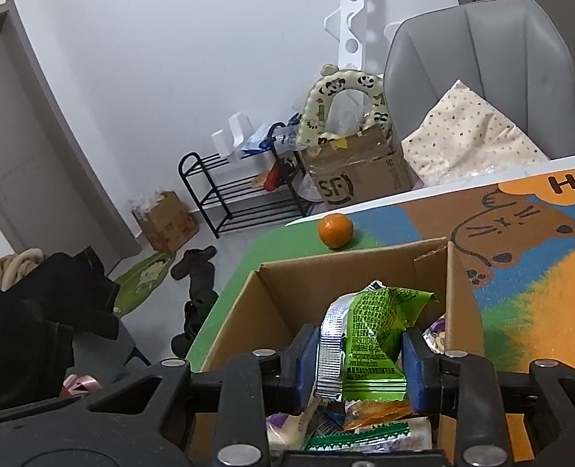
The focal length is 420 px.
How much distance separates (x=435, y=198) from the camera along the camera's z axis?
19.66 inches

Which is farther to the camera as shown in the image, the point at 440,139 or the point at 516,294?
the point at 440,139

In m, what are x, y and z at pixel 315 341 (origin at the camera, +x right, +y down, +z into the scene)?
(0.008, 0.034, 0.131)

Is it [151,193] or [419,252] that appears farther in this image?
[151,193]

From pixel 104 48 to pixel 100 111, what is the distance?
43.2 cm

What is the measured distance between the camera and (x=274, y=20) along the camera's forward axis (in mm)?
1807

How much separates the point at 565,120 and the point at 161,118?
2141mm

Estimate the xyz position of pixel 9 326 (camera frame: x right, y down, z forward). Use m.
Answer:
(-0.468, 0.147, 0.572)

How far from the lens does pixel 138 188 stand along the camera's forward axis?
8.974 feet

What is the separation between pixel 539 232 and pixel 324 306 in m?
0.23

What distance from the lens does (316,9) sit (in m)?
1.71

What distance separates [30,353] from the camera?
1.936 feet

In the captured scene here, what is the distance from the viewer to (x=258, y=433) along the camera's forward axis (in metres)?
0.07

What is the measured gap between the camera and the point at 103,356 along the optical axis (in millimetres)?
1464

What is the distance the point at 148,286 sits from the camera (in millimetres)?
2363

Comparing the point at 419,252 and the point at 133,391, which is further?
the point at 419,252

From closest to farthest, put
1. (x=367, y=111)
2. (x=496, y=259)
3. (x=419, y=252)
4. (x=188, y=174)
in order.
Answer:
1. (x=419, y=252)
2. (x=496, y=259)
3. (x=367, y=111)
4. (x=188, y=174)

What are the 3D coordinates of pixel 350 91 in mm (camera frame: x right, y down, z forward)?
(243, -579, 1630)

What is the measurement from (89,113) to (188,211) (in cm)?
95.8

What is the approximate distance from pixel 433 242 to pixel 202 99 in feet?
6.99

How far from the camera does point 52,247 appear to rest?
236.7cm

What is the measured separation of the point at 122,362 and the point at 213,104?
1378 mm

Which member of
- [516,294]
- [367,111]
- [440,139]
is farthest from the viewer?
[367,111]
